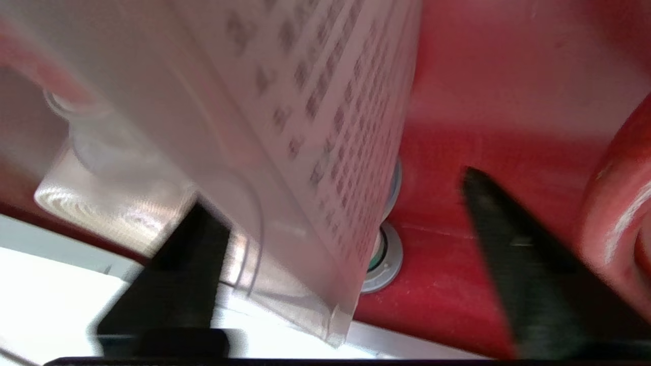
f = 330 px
For pixel <56, 190> and pixel <49, 344>, whose distance to the camera is larger? Answer in a sentence. As for pixel <56, 190> and pixel <49, 344>, the farther away is pixel <49, 344>.
Which has the larger distance to the camera, pixel <60, 196> or pixel <363, 344>? Answer in a sentence. Of the pair pixel <60, 196> and pixel <363, 344>, the one farther out is pixel <363, 344>.
Of pixel <382, 266> and pixel <23, 114>, which one is farther from the camera? Answer in a sentence. Of the two, pixel <23, 114> and pixel <382, 266>, the farther is pixel <382, 266>.
Report the depth value at pixel <18, 200>. No need to be exact. Answer in a sentence. The z-distance from the camera to pixel <18, 200> is 247 mm.
Please give distance of pixel <363, 344> from pixel <56, 190>. No need to be exact. Answer in a sentence. As the crow flies, pixel <363, 344> to pixel <56, 190> is 329 mm.
I want to know how far pixel <23, 114> is from pixel <18, 200>. No need to be exact. Answer in a sentence. Pixel <18, 200> lies at a distance from pixel <23, 114> of about 65 mm.
Using depth, how far is pixel <49, 344> from pixel <60, 196>? No need to be exact. Answer in a sentence. The direct distance between pixel <49, 344> and pixel <60, 196> works out to 480 mm.
